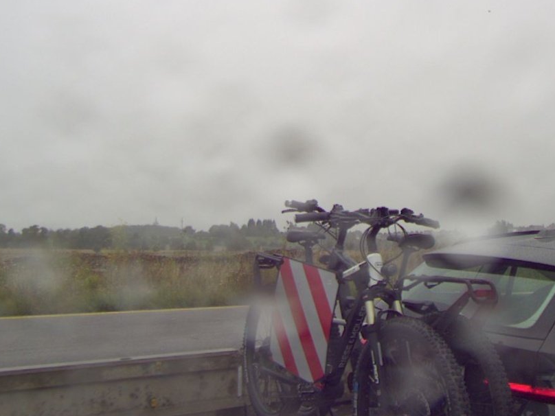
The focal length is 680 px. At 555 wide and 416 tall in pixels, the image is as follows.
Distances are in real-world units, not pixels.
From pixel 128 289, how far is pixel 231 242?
1.50ft

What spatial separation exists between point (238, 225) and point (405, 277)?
676 mm

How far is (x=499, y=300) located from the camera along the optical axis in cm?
349

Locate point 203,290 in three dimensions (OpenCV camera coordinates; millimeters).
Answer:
(-254, 278, 2379)

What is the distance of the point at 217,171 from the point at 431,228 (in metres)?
1.32

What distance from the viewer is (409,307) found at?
8.55 feet

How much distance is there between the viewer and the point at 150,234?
7.84 feet

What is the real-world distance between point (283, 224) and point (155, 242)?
61.3 ft

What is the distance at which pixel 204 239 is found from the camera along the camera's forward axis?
93.5 inches

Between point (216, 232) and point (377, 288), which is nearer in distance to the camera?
point (216, 232)

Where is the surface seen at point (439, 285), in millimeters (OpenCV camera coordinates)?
(634, 289, 2597)

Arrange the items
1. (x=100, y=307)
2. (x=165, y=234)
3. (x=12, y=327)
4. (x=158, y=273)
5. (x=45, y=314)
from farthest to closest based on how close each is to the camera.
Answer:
(x=100, y=307) > (x=45, y=314) > (x=12, y=327) > (x=165, y=234) > (x=158, y=273)

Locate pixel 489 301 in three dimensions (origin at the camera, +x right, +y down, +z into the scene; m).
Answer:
(1.08, 0.45, 3.36)

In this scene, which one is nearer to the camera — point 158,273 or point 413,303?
point 158,273

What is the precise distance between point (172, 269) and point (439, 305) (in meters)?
1.02

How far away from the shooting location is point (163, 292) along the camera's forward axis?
2362 mm

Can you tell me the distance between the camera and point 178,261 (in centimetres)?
256

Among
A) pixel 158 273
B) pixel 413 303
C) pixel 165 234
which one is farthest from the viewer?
pixel 413 303

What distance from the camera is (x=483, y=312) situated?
10.9ft

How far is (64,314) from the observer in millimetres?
10707

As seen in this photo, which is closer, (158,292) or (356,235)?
(158,292)

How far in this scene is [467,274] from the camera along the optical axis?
8.96ft

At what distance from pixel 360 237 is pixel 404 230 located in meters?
0.46
